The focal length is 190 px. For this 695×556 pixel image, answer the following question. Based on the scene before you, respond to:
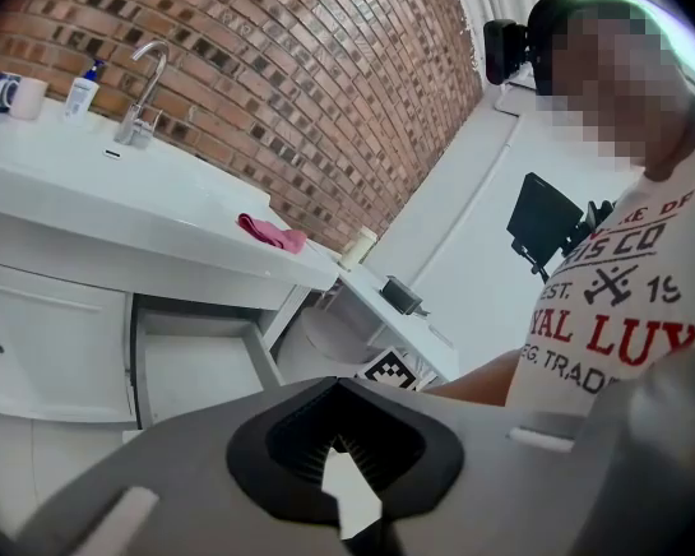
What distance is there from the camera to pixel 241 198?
587 mm

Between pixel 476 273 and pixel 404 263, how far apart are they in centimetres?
45.4

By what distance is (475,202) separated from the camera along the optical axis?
107.7cm

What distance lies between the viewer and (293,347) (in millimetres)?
907

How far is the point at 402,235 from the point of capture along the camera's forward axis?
133.7 centimetres

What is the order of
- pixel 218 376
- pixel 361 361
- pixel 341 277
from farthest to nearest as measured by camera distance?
pixel 361 361 > pixel 341 277 > pixel 218 376

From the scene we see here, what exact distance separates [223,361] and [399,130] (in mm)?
1270

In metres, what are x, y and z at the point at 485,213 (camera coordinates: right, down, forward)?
(0.861, -0.402, 1.044)

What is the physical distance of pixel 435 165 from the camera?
1283 mm

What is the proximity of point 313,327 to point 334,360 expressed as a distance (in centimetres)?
23.0

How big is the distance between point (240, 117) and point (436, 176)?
4.251ft

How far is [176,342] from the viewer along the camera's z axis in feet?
1.022

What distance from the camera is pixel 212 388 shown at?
30.3 cm

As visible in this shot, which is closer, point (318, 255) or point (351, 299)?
point (318, 255)

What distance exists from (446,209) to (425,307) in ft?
2.198

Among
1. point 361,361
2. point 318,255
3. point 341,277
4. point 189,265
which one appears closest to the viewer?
point 189,265

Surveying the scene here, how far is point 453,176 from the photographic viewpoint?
3.924ft

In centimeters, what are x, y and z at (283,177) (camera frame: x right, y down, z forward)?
(-25.3, -40.8, 70.4)

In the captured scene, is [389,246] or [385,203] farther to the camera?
[389,246]

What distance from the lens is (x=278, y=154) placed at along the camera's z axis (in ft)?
2.071

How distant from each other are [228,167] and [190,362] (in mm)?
618

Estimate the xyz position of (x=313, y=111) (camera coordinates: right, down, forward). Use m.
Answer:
(-0.121, -0.638, 0.596)

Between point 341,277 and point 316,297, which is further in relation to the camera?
point 316,297
